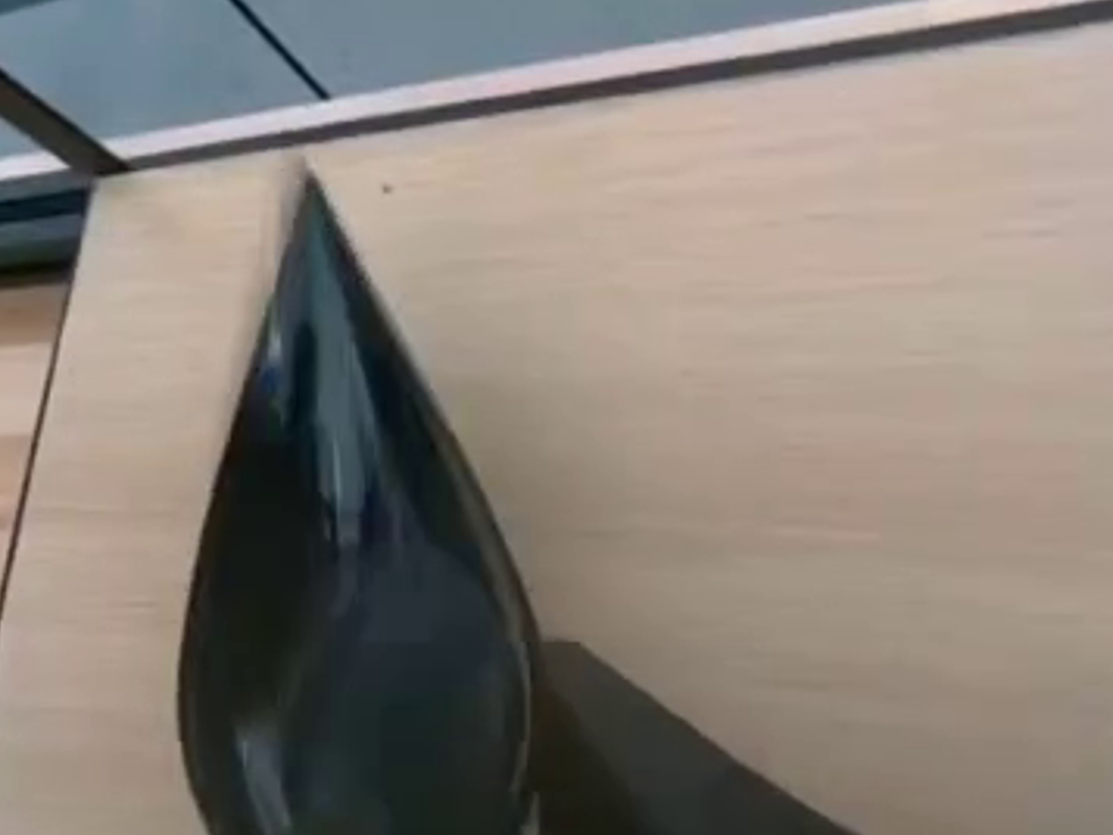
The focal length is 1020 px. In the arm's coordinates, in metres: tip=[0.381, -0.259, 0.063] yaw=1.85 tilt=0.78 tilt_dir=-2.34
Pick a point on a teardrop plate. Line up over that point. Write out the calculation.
Teardrop plate: pixel (353, 615)
Where the gripper would land: (593, 708)
Gap right in the picture ≈ -0.025 m
Gap up in the picture ≈ 0.010 m
Picture right, in the arm's axes = (cos(yaw), sin(yaw)) = (cos(1.85), sin(1.85)) = (-0.276, 0.961)
Picture up, in the arm's axes = (-sin(yaw), cos(yaw)) = (-0.961, -0.276)
Move = gap right · picture right + gap up · picture up = -0.025 · (-0.276, 0.961) + 0.010 · (-0.961, -0.276) = (-0.003, -0.027) m
Target = tip + move = (0.381, -0.259) + (-0.003, -0.027) = (0.378, -0.286) m
Distance to move = √((-0.003)² + (-0.027)²) = 0.027 m
Lined up to begin with (within 0.02 m)? 0.027 ≥ 0.02, so no
